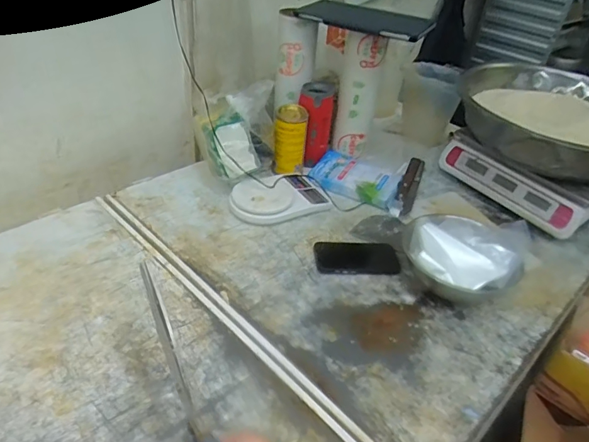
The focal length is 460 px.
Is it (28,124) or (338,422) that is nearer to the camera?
(338,422)

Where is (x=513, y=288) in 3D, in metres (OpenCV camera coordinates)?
(0.386, 0.119, 0.805)

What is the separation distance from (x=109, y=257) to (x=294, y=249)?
0.325 metres

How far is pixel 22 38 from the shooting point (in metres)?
0.814

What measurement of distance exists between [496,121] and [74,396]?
2.913ft

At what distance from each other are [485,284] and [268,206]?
0.417 metres

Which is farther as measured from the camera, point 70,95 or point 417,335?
point 70,95

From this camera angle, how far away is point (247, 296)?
746mm

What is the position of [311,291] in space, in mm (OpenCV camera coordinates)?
(28, 118, 770)

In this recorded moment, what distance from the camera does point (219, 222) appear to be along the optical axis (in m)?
0.900

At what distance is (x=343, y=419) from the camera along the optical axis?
0.588m

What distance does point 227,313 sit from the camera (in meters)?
0.714

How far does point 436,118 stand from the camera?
1.224 m

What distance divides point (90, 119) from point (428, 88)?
824mm

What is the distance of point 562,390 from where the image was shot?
1.018m

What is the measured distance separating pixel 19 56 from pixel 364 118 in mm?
701

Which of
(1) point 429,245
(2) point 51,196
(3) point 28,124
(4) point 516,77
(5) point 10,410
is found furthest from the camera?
(4) point 516,77

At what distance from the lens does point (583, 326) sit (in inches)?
40.57

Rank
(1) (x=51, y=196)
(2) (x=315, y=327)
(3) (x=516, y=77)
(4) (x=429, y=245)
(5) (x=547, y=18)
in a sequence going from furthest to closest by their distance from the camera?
1. (5) (x=547, y=18)
2. (3) (x=516, y=77)
3. (1) (x=51, y=196)
4. (4) (x=429, y=245)
5. (2) (x=315, y=327)

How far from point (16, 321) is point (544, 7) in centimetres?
252.1

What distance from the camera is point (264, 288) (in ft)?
2.508

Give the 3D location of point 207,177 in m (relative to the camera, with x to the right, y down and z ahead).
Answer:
(-0.198, -0.100, 1.040)

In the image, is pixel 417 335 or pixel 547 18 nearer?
pixel 417 335
